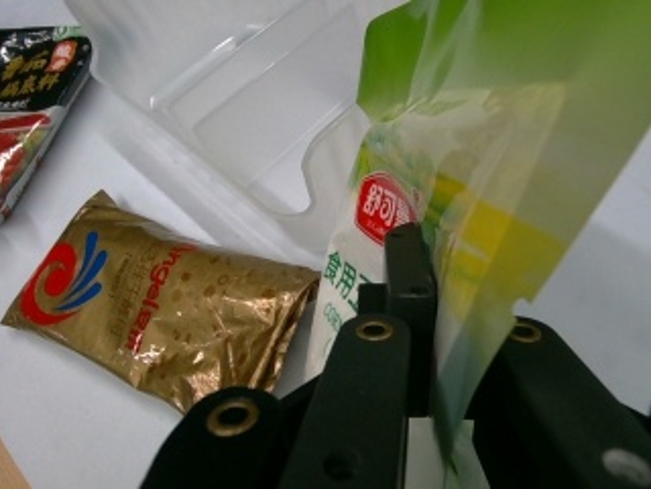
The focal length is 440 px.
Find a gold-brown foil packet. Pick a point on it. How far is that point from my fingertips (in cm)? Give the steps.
Where the fingertips would meet: at (418, 278), depth ≈ 11.2 cm
Gold-brown foil packet: at (180, 310), depth ≈ 21.8 cm
Ahead = object depth − fingertip depth = 21.8 − 11.2 = 10.6 cm
Right of the fingertips ≈ -10.9 cm
Down from the fingertips ≈ 2.4 cm
Total distance = √(ahead² + right² + down²) = √(10.6² + (-10.9)² + 2.4²) = 15.4 cm
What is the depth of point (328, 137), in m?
0.18
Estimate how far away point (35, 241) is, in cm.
29.5
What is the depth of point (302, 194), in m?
0.28
